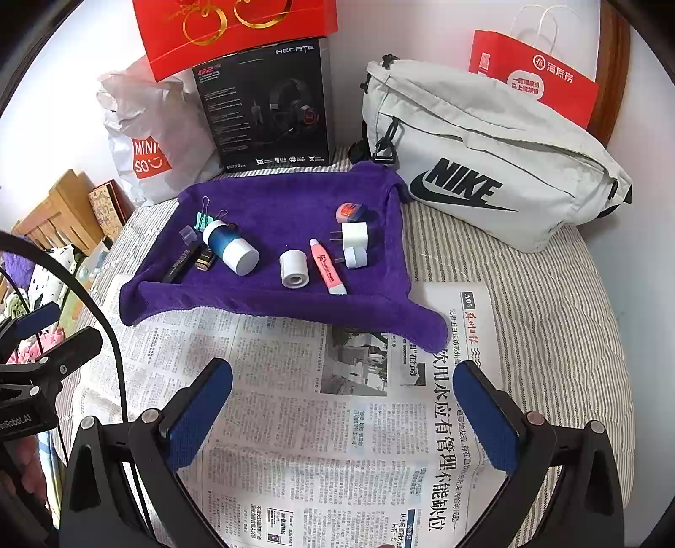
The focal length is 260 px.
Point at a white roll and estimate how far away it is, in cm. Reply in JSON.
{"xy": [294, 261], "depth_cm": 26.5}
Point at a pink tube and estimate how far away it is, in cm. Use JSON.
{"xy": [329, 271], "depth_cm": 27.4}
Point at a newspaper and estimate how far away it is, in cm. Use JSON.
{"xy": [341, 438], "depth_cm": 19.4}
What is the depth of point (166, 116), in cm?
27.0
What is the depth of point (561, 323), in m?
0.237
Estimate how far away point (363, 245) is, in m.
0.292
